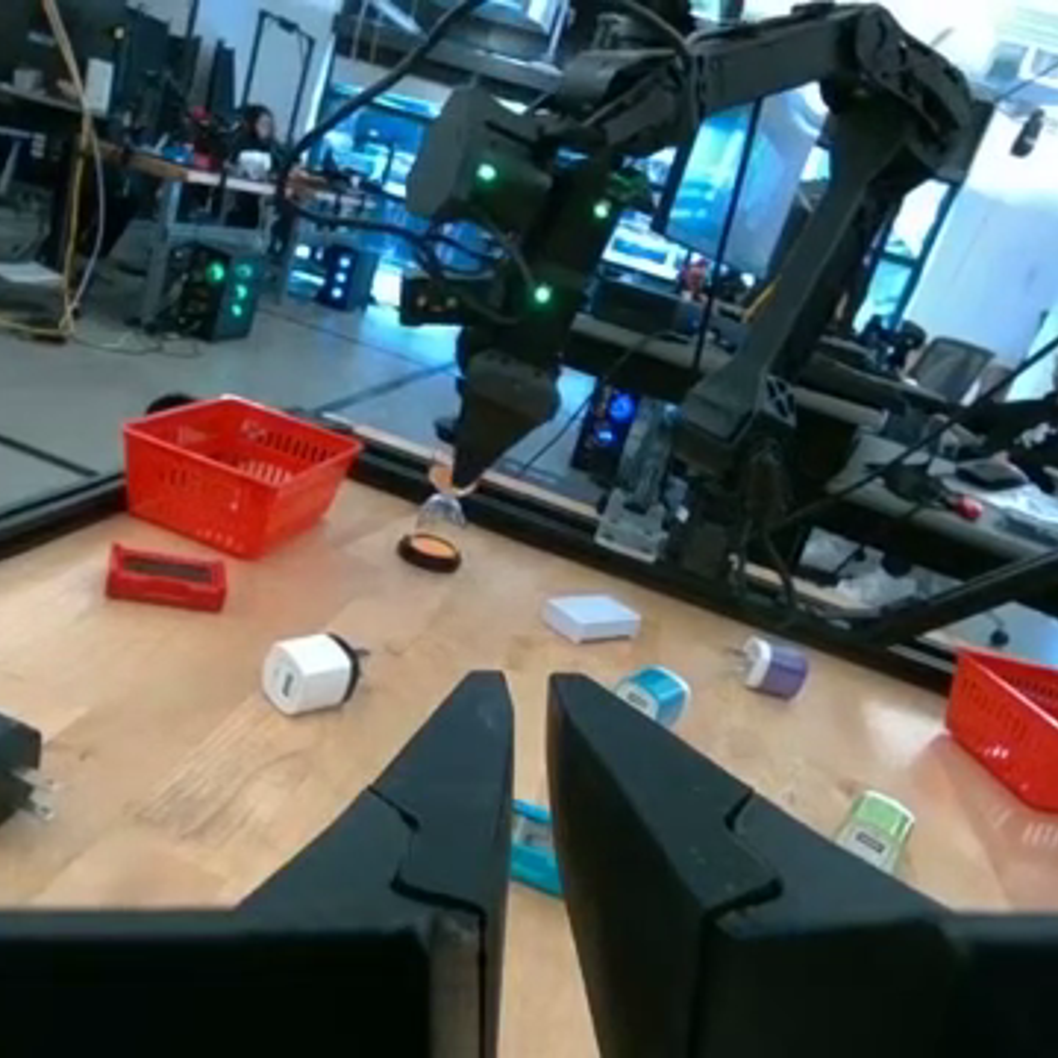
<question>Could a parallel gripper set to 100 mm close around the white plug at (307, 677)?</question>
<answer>Yes.</answer>
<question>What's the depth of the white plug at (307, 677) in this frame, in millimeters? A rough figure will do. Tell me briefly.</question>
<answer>Maybe 431 mm.</answer>
